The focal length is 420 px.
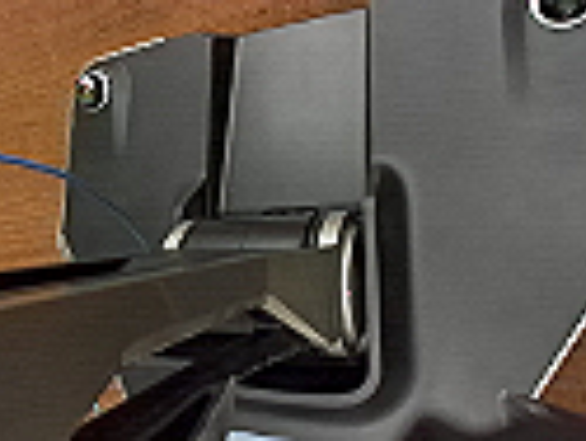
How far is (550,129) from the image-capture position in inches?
14.36

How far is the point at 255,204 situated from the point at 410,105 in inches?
7.84

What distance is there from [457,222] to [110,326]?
31.8cm

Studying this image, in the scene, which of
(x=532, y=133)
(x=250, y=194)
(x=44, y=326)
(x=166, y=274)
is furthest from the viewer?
(x=250, y=194)

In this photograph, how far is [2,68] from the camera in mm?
1043

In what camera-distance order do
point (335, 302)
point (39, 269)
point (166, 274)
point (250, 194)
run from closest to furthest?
point (166, 274)
point (39, 269)
point (335, 302)
point (250, 194)

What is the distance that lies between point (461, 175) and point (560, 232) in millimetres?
94

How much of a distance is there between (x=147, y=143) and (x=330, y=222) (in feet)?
0.963

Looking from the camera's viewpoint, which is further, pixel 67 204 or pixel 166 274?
pixel 67 204

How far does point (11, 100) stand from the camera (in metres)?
1.037

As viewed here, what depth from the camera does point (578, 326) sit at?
333 millimetres

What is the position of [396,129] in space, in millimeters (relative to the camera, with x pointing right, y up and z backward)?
(100, 89, -407)

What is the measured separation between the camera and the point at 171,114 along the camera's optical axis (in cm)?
51.6

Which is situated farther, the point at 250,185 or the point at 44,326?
the point at 250,185

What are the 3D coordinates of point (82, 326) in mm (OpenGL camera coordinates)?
(-64, -32, -132)

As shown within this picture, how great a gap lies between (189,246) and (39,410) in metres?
0.254

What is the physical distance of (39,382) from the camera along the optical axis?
0.120 m

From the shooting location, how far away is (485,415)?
1.154ft

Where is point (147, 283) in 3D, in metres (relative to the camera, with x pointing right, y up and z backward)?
(-0.054, -0.024, -0.161)

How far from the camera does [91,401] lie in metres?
0.137

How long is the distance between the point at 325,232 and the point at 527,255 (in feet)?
0.590

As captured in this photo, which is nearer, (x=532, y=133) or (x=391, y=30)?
(x=532, y=133)

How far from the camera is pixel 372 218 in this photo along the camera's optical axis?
14.04 inches
